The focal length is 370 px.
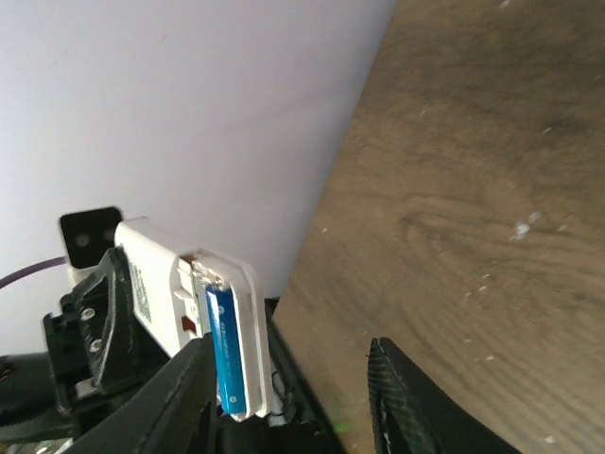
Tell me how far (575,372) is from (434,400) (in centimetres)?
28.2

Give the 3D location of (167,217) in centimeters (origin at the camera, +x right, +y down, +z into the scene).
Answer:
(-22.5, -1.7, 62.3)

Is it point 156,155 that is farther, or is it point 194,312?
point 156,155

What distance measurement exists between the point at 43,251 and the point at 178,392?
63.5 centimetres

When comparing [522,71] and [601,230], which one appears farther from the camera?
[522,71]

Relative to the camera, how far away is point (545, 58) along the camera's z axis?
1.099 ft

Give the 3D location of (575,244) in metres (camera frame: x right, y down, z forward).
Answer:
(0.213, 0.014, 0.283)

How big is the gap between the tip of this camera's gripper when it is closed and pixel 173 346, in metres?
0.074

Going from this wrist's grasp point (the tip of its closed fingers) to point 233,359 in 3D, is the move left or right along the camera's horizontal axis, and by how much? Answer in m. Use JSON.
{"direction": "left", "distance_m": 0.022}

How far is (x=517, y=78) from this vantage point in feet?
1.167

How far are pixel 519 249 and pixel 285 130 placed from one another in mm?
428

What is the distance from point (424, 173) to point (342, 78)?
0.290m

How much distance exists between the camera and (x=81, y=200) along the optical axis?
56.5cm

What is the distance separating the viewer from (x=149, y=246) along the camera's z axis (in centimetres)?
15.1

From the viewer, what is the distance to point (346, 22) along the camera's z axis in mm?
603

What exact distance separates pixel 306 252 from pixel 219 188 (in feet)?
0.609

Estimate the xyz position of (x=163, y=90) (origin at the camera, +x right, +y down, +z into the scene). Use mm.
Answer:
(-205, -203, 546)

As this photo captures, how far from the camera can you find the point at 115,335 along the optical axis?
19.1 cm

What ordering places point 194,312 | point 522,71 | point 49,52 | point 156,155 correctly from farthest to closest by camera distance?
point 156,155 → point 49,52 → point 522,71 → point 194,312

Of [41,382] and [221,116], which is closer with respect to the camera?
[41,382]

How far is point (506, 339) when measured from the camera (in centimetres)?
31.4

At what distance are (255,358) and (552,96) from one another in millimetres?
351

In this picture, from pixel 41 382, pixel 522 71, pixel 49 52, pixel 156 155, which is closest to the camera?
pixel 41 382

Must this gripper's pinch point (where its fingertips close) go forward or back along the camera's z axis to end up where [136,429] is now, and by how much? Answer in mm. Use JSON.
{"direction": "back", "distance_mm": 40}

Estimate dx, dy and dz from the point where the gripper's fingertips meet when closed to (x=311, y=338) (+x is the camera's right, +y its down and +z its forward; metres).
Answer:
(0.015, 0.138, 0.476)

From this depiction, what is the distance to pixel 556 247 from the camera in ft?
0.966

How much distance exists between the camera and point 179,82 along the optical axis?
1.803ft
